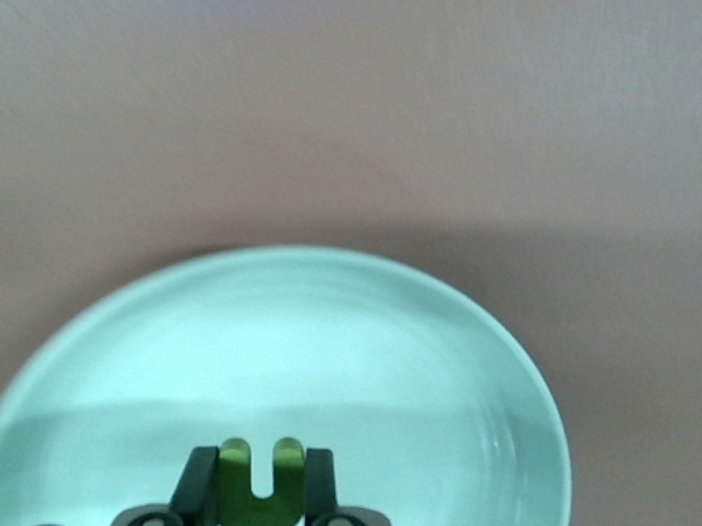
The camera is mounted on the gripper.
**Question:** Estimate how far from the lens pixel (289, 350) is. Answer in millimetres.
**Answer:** roughly 195 millimetres

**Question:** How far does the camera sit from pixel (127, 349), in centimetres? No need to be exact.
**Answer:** roughly 18 centimetres

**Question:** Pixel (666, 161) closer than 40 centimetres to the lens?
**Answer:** yes

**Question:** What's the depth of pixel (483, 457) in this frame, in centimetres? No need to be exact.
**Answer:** roughly 22 centimetres

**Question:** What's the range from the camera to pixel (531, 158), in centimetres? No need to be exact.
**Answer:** roughly 20 centimetres

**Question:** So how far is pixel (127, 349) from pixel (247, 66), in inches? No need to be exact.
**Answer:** roughly 4 inches

